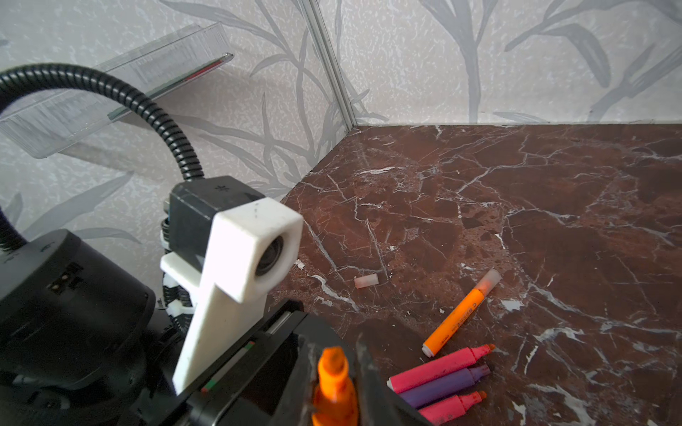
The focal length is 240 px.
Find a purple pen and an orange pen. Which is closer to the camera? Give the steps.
Purple pen: pixel (444, 386), depth ≈ 25.1 cm
Orange pen: pixel (434, 343), depth ≈ 28.0 cm
Compare the depths: 25.1 < 28.0
Closer to the camera: purple pen
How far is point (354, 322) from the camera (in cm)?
34.8
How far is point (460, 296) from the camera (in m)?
0.316
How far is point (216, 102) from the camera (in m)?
0.572
